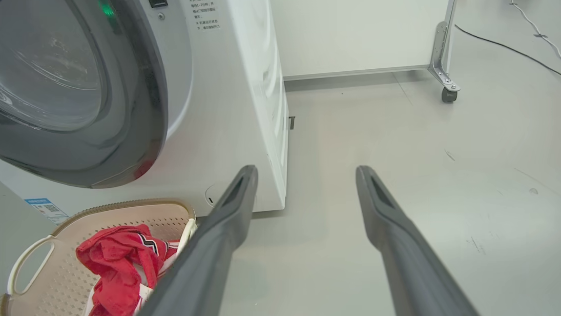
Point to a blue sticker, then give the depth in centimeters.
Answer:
(46, 209), 59.3 centimeters

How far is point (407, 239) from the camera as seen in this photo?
74mm

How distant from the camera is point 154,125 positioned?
0.334 m

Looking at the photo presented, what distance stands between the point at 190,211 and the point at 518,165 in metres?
0.798

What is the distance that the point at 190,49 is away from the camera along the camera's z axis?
0.365 meters

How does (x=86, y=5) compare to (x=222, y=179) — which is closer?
(x=86, y=5)

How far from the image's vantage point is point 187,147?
0.458m

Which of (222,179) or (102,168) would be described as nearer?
(102,168)

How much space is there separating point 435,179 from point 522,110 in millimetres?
473

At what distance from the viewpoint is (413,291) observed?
6.0 cm

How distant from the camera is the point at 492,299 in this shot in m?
0.395

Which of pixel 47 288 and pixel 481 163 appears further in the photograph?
pixel 481 163

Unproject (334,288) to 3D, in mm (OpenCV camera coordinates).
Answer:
(102, 247, 461)

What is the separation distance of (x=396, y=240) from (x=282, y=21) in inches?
36.79

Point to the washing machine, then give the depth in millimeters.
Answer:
(235,94), 390 millimeters

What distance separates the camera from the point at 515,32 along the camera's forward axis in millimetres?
1252

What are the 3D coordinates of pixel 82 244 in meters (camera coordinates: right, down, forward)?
(-0.283, 0.125, 0.366)

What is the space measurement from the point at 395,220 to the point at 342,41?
3.090 ft

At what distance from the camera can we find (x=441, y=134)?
2.434 feet
